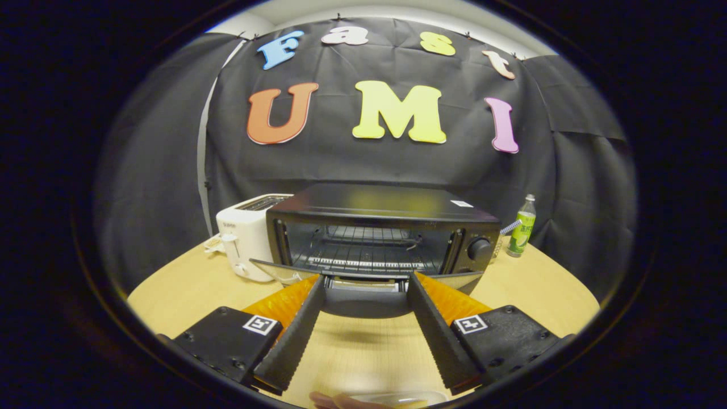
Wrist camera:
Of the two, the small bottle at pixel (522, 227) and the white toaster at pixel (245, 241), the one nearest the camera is the white toaster.
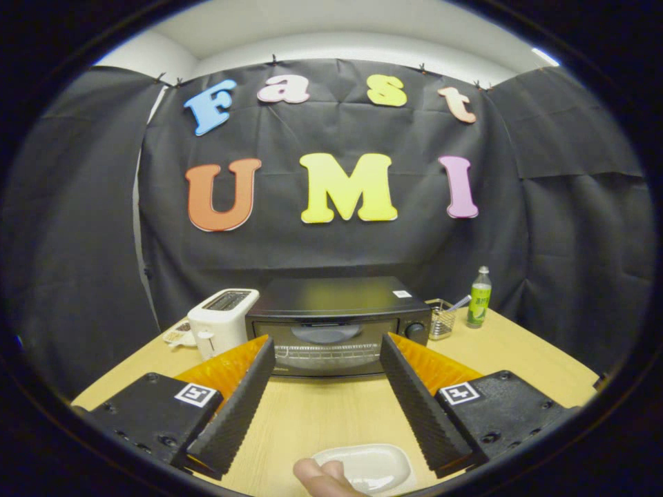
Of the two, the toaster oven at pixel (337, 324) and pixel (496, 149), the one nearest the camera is the toaster oven at pixel (337, 324).
